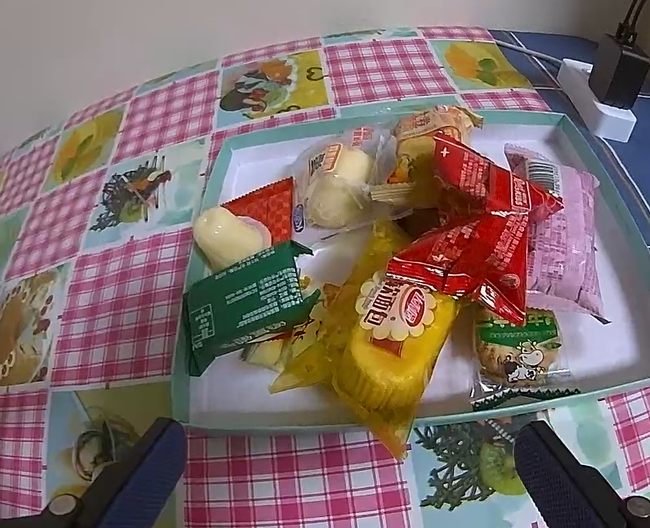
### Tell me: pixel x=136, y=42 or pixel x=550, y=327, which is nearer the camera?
Pixel x=550, y=327

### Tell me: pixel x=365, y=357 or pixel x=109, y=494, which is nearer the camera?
Pixel x=109, y=494

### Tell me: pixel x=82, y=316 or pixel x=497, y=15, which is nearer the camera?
Pixel x=82, y=316

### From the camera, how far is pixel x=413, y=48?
411 mm

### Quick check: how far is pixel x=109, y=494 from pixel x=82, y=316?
254 mm

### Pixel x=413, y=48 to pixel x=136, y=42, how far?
353 mm

